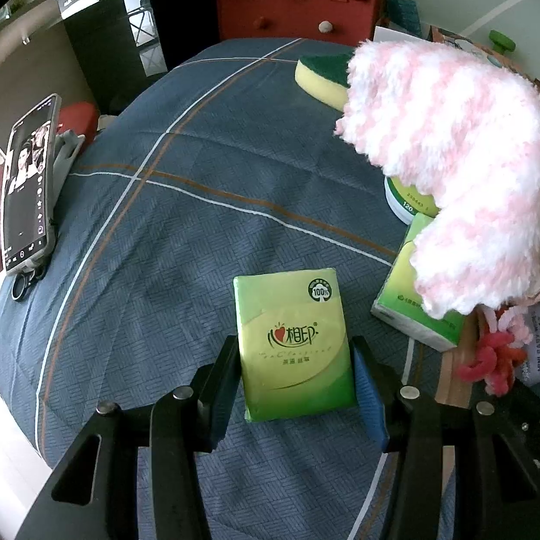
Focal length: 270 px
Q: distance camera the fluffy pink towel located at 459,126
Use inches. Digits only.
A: 3.2
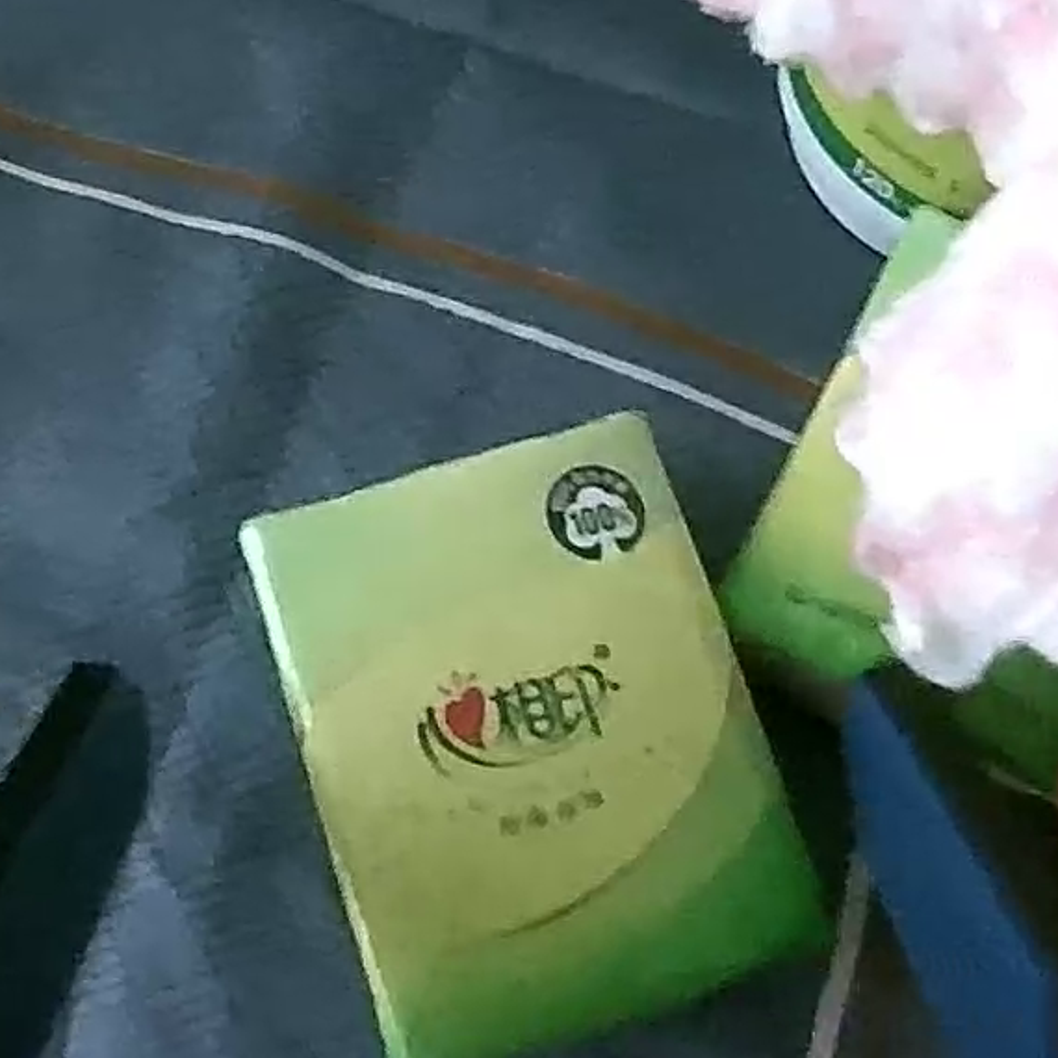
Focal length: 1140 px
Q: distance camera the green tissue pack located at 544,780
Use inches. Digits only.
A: 4.2
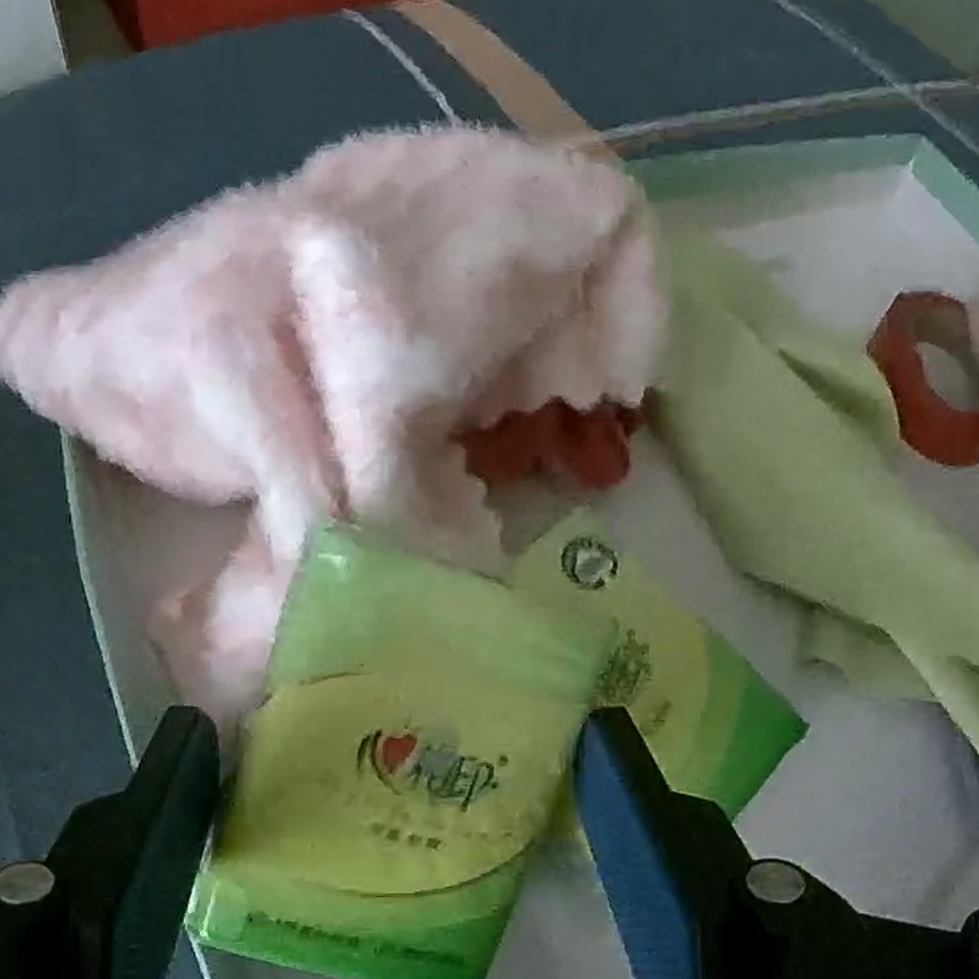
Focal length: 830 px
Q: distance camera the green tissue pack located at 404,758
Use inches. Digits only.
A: 4.3
